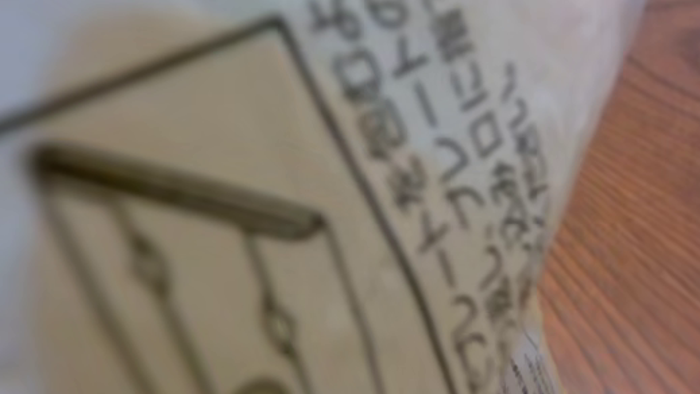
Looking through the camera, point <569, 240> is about 33.4 cm away.
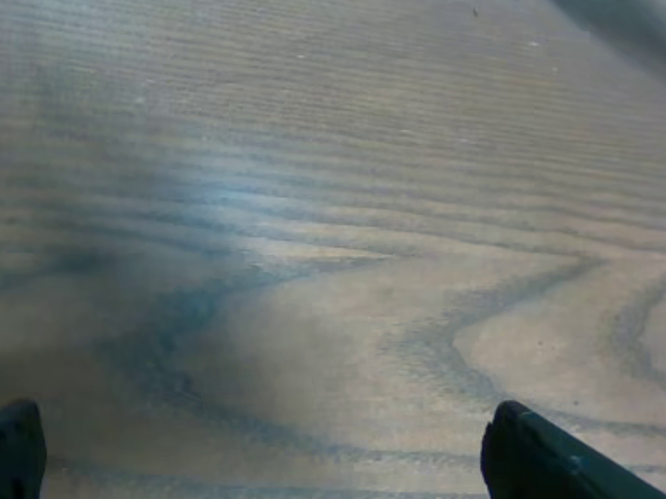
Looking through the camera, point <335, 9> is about 27.3 cm away.
